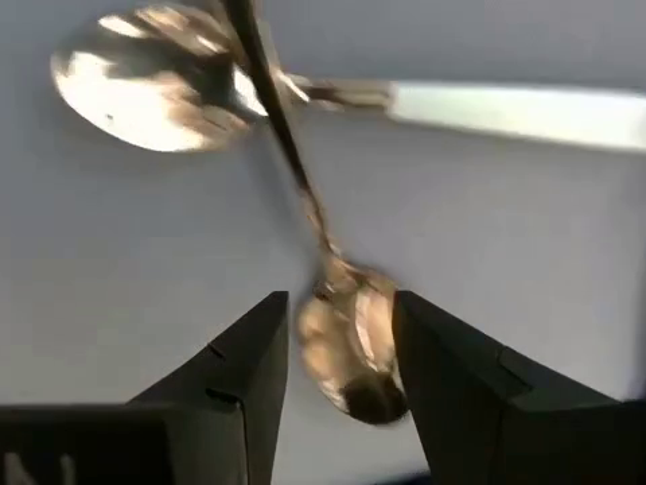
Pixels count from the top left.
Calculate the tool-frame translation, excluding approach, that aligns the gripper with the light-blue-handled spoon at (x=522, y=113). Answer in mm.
Right 46 millimetres, up 47 millimetres

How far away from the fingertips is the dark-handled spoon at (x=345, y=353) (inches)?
~1.3 inches

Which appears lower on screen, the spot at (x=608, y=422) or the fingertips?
The spot at (x=608, y=422)

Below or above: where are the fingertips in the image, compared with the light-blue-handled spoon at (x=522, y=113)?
Below

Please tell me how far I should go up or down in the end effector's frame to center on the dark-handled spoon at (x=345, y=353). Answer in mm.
Down 25 millimetres

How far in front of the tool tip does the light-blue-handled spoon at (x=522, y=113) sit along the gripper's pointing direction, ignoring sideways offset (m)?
~0.025 metres

